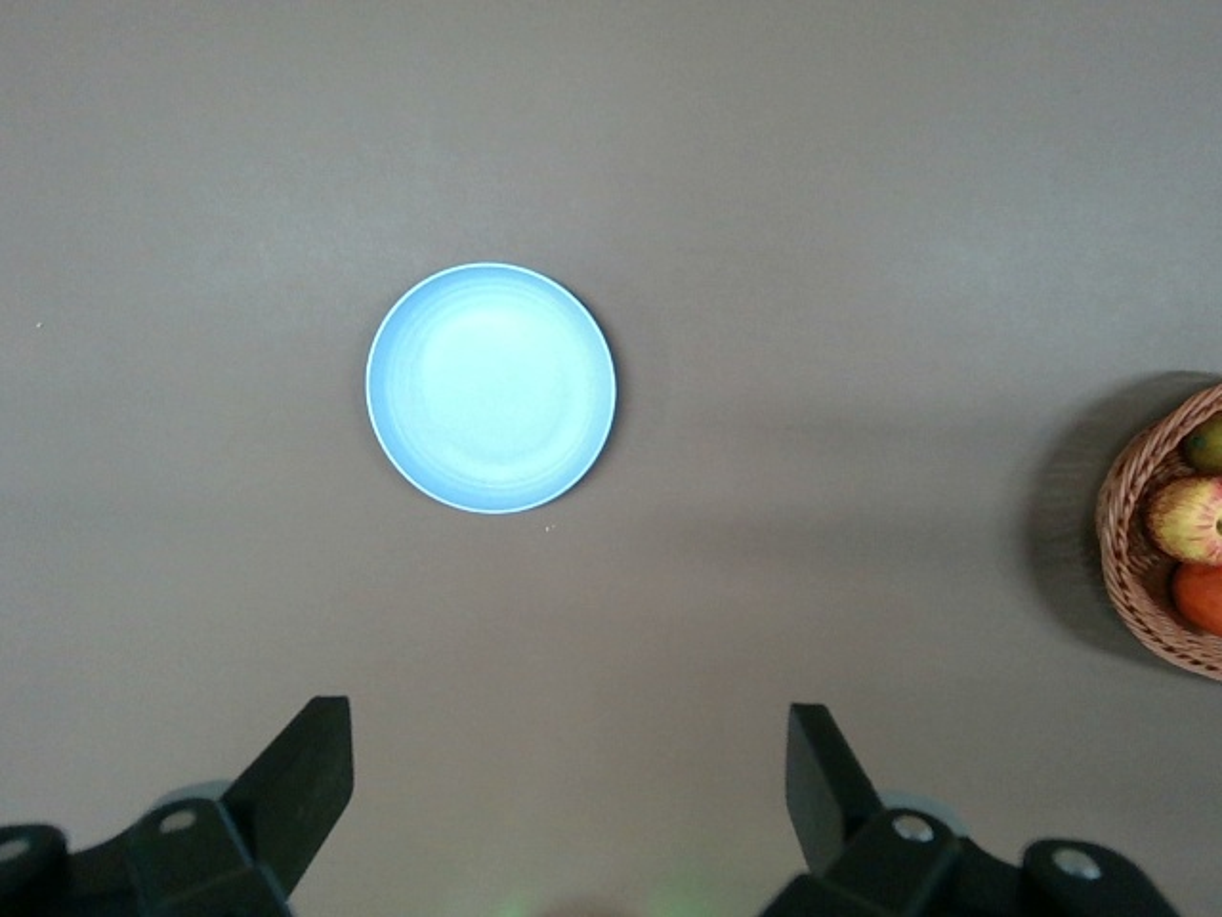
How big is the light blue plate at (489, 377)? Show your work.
Actual span: about 19.9 cm
Edges: (491, 264), (491, 512)
Span in the image = 512 - 264 = 248 px
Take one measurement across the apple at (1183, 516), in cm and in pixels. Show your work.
Actual span: about 6.4 cm
Edges: (1183, 478), (1183, 562)
Span in the image = 562 - 478 = 84 px
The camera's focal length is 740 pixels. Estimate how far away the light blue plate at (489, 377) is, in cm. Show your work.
Depth = focal length * actual span / span in the image = 740 * 19.9 / 248 = 59.4 cm
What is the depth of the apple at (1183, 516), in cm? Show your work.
Depth = focal length * actual span / span in the image = 740 * 6.4 / 84 = 56.4 cm
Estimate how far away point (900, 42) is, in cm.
55.7
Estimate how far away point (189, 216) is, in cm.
59.4
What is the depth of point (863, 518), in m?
0.625
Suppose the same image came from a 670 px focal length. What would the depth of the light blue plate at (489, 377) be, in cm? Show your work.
Depth = focal length * actual span / span in the image = 670 * 19.9 / 248 = 53.8 cm
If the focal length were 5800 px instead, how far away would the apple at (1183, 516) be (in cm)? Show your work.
Depth = focal length * actual span / span in the image = 5800 * 6.4 / 84 = 441.9 cm
